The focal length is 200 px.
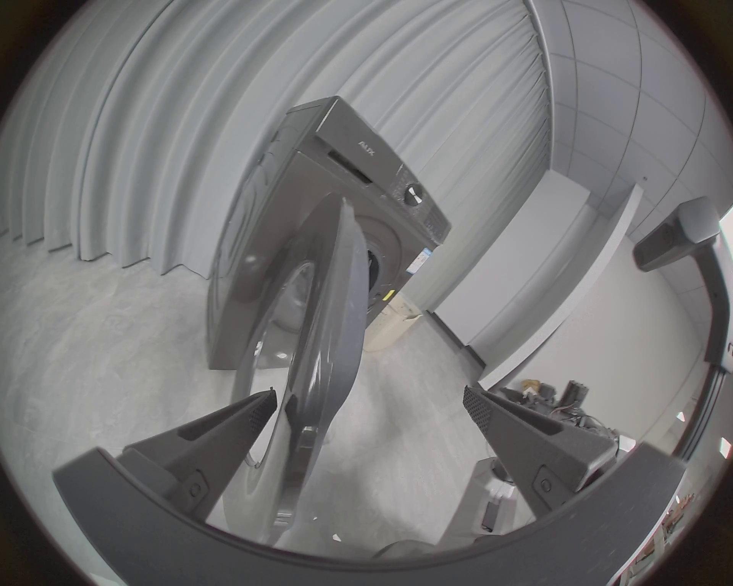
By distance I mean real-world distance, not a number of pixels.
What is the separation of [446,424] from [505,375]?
105.3cm

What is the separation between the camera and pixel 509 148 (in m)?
1.260

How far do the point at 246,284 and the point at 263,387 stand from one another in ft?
1.444

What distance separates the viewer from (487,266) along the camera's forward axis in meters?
2.511

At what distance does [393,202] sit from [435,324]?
100.15 inches

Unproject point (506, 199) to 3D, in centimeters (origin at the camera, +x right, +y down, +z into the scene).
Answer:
(160.2, -105.1, 182.0)

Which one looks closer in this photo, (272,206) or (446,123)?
(272,206)

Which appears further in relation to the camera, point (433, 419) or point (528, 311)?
point (528, 311)

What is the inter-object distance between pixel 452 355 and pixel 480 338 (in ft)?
2.567

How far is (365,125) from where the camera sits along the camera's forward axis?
1.037 feet

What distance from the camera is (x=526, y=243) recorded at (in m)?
2.218

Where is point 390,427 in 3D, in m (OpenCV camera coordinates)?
(0.124, 0.666, 0.855)

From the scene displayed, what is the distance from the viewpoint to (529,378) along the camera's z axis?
1897 mm

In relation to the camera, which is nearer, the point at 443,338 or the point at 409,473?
the point at 409,473

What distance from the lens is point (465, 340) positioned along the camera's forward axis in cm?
267.2

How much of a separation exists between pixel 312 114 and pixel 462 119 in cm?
117.4

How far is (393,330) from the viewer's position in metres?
1.221

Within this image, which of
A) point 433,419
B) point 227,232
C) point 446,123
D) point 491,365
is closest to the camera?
point 227,232

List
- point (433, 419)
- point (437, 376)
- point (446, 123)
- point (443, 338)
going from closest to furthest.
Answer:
point (446, 123) → point (433, 419) → point (437, 376) → point (443, 338)

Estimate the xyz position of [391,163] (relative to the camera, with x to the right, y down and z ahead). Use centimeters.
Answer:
(6.0, -29.5, 40.2)

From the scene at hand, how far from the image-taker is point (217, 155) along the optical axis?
55.1 cm

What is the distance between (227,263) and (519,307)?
3.151m

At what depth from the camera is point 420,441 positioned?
2.870 feet
